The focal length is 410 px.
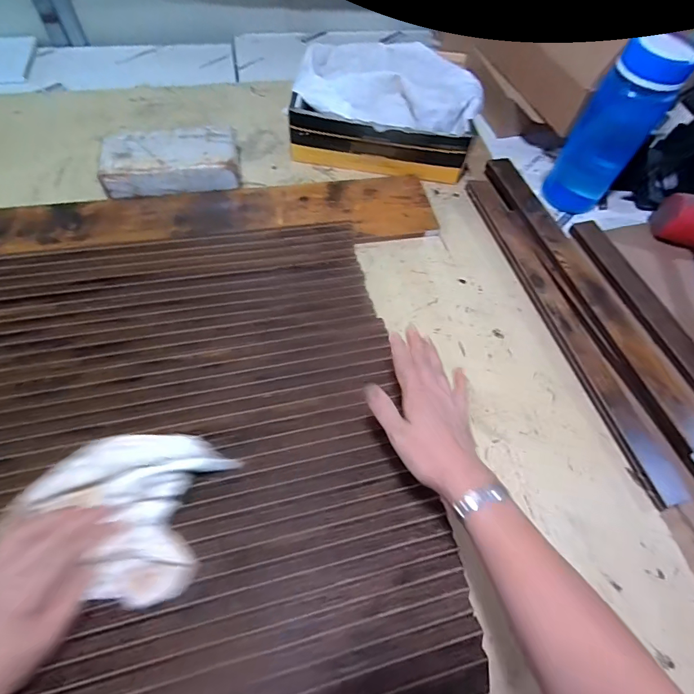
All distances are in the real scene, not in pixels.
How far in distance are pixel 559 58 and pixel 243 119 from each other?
67.1cm

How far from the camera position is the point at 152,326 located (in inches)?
20.48

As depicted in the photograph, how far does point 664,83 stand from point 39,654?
3.159 feet

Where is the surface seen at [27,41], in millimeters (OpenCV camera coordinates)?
(-743, -712, 958)

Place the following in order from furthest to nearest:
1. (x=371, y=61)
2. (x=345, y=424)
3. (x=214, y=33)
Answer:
(x=214, y=33), (x=371, y=61), (x=345, y=424)

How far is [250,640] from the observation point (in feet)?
1.188

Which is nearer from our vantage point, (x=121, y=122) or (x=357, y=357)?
(x=357, y=357)

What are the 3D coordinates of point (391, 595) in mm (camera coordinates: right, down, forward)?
(42, 234, 388)

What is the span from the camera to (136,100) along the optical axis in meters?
0.806

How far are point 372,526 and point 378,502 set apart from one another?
0.023 meters

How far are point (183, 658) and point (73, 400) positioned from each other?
287 mm

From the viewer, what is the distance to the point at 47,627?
0.334 meters

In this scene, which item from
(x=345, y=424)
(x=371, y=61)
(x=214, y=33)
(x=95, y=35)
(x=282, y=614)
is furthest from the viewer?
(x=214, y=33)

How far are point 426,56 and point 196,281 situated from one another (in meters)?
0.583

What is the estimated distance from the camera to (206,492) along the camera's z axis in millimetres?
415

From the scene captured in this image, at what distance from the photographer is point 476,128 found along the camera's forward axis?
0.856 m

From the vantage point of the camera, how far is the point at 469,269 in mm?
656

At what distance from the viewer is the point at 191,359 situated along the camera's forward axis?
502 millimetres

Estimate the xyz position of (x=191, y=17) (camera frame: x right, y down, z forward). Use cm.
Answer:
(-38.1, -80.5, 100.5)

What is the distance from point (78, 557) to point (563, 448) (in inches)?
21.04

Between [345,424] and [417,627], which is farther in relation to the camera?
[345,424]

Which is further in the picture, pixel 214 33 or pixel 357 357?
pixel 214 33

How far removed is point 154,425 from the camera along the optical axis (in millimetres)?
452
